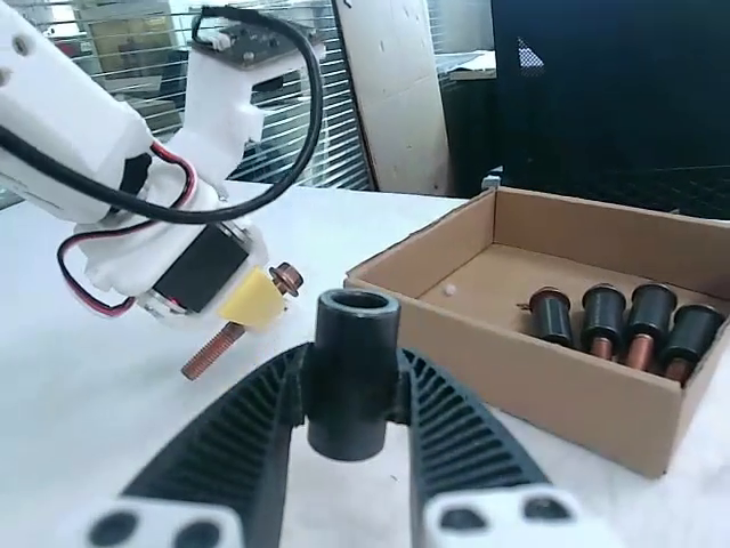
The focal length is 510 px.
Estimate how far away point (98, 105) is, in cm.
19.1
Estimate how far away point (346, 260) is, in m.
0.430
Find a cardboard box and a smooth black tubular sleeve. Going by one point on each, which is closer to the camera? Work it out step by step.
Cardboard box: pixel (536, 363), depth ≈ 23.1 cm
Smooth black tubular sleeve: pixel (356, 329), depth ≈ 11.6 cm
Comparison: 11.6 < 23.1
Answer: smooth black tubular sleeve
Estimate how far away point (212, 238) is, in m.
0.239
